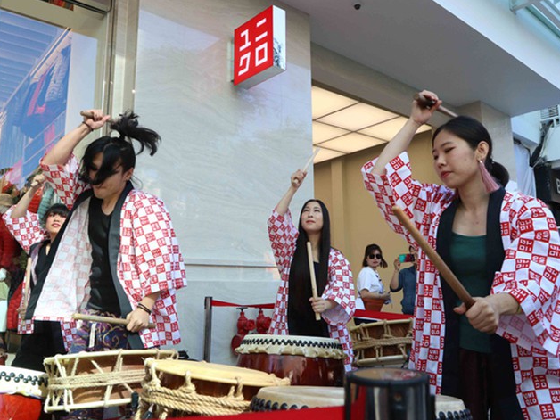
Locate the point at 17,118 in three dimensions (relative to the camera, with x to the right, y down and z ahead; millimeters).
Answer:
(-2172, -760, 4321)

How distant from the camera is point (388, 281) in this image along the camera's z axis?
32.8 ft

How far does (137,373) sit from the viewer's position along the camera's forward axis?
1.77m

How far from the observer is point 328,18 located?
585 cm

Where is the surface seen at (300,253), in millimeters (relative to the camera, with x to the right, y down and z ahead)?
(130, 282, 3331)

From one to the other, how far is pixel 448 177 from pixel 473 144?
0.14 metres

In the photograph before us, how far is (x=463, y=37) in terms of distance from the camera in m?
6.20

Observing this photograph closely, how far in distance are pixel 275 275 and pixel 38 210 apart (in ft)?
7.10

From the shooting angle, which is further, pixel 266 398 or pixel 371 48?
pixel 371 48

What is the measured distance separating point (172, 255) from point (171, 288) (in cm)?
16

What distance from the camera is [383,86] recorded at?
7249 millimetres

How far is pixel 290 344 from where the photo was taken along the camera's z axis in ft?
6.75

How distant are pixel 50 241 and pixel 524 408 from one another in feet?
9.87

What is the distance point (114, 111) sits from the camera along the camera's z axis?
4.41m

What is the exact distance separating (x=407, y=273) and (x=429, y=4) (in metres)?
2.94

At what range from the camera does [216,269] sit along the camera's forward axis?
4.56 m

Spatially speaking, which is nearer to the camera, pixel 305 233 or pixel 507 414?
pixel 507 414

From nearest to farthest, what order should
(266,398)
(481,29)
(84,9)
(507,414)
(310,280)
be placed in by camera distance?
(266,398), (507,414), (310,280), (84,9), (481,29)

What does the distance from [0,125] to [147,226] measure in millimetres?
2765

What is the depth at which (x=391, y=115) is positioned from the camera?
8592 mm

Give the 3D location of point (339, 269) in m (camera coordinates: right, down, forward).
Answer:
(0.37, 0.38, 3.25)

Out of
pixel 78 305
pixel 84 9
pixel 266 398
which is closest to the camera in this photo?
pixel 266 398

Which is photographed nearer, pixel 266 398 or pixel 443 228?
pixel 266 398
